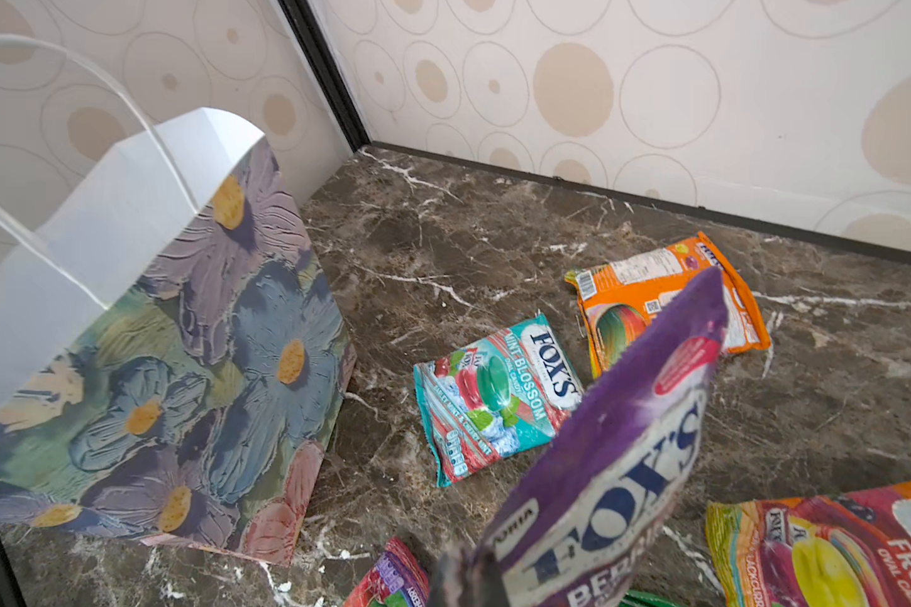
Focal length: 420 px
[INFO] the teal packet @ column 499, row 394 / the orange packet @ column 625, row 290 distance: 16 cm.
